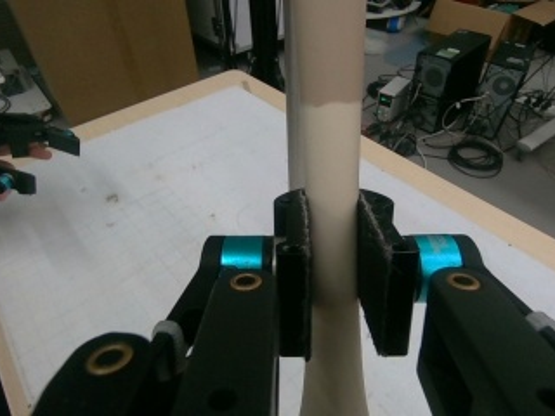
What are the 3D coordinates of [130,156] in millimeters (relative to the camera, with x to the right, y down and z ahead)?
(-238, -84, 623)

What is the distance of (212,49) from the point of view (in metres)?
2.367

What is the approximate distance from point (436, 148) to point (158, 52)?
4.777 ft

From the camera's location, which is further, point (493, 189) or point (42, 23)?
point (42, 23)

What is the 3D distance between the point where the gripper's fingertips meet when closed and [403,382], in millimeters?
296

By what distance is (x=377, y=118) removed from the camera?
183.9 centimetres

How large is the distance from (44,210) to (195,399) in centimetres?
58.8

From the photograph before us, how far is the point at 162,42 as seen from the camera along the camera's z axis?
1.935 m

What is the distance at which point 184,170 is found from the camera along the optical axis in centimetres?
58.9

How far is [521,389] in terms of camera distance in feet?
0.141

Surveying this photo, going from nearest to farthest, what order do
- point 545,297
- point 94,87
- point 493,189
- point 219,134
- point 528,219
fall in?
point 545,297, point 219,134, point 528,219, point 493,189, point 94,87

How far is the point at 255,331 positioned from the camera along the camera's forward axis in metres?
0.055

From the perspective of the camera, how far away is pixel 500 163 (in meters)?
1.555

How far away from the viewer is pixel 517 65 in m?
1.490

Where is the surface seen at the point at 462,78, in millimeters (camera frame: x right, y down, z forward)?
(823, -576, 1642)

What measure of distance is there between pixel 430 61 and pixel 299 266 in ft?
5.738

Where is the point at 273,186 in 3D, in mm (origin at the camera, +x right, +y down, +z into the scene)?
(-6, -32, 552)

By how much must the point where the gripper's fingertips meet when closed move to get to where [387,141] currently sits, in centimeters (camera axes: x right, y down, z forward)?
(49.1, -31.2, 159.4)

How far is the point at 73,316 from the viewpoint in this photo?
1.354ft

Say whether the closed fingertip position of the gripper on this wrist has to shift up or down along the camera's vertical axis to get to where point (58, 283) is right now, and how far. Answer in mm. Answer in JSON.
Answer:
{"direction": "down", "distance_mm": 81}

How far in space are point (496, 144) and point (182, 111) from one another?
1494 mm

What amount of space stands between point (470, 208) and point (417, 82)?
135.0 centimetres

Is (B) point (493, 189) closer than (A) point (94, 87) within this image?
Yes

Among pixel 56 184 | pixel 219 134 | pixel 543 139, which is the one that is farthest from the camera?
pixel 543 139

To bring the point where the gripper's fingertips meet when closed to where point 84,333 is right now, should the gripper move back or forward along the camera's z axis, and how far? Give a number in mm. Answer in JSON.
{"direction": "forward", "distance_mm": 285}

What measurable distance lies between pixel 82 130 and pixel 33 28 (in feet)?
4.311
